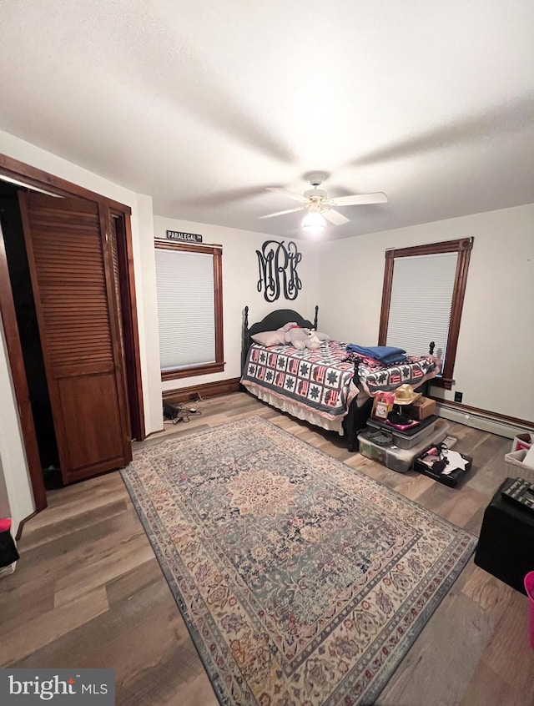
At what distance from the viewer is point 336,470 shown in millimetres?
2426

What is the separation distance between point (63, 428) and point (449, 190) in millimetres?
3779

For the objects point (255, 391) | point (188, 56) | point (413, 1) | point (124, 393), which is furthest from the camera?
point (255, 391)

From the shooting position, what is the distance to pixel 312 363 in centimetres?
318

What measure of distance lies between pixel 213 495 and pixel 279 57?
252 cm

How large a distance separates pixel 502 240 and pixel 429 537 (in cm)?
306

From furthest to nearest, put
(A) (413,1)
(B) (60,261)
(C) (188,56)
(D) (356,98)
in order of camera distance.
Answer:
1. (B) (60,261)
2. (D) (356,98)
3. (C) (188,56)
4. (A) (413,1)

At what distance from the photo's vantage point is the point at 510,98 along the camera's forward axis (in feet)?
4.46

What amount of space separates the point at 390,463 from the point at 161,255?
3426 mm

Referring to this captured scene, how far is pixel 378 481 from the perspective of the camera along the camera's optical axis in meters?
2.28

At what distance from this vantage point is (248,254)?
421 cm

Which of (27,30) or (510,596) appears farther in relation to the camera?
(510,596)

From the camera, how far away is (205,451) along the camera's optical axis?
8.77 feet

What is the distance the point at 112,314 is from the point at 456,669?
275 cm

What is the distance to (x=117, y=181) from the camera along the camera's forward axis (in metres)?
2.38

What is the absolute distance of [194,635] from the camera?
4.04 ft

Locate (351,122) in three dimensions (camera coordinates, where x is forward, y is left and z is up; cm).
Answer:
(156, -47, 129)

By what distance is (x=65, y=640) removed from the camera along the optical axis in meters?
1.21

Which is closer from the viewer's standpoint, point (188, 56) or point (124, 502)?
point (188, 56)

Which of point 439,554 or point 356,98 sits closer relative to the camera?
point 356,98

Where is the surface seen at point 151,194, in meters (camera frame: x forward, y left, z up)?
(2.69, 1.11, 1.52)

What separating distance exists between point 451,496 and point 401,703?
1425mm

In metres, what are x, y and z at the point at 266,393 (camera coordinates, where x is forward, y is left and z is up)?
(3.83, 0.01, -0.55)
